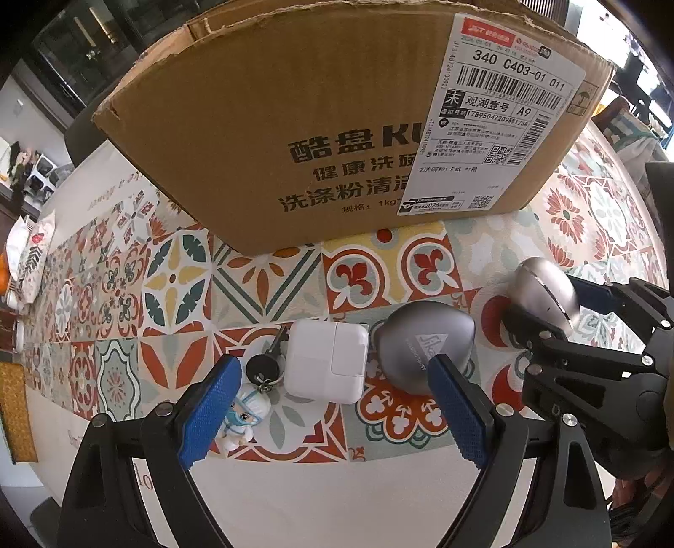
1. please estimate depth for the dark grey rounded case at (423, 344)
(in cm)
That's 12.8 cm.
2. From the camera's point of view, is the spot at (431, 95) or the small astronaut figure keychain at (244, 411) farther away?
That would be the small astronaut figure keychain at (244, 411).
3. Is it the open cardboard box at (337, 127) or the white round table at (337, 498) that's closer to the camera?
The open cardboard box is closer.
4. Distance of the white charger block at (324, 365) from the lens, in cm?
The white charger block at (324, 365) sits about 13.1 cm away.
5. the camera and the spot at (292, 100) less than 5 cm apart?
no
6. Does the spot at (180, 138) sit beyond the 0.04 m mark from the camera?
yes
